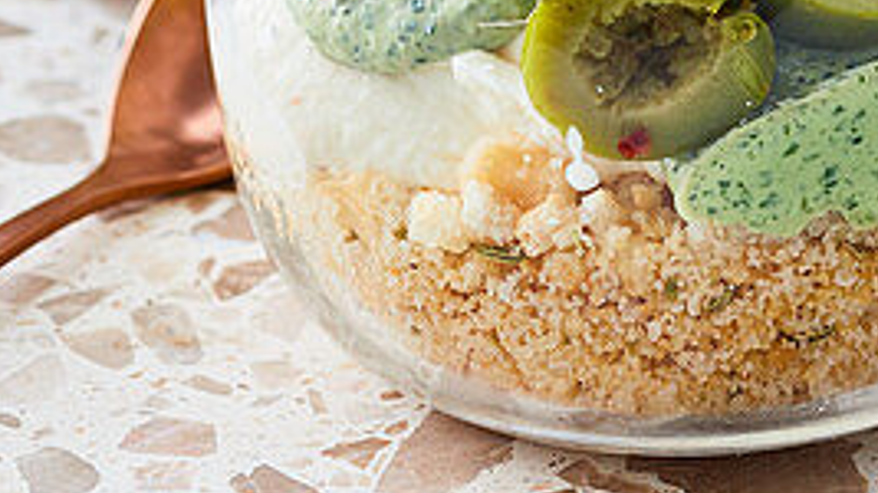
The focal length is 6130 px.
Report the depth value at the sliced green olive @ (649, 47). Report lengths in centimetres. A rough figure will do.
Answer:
53 cm
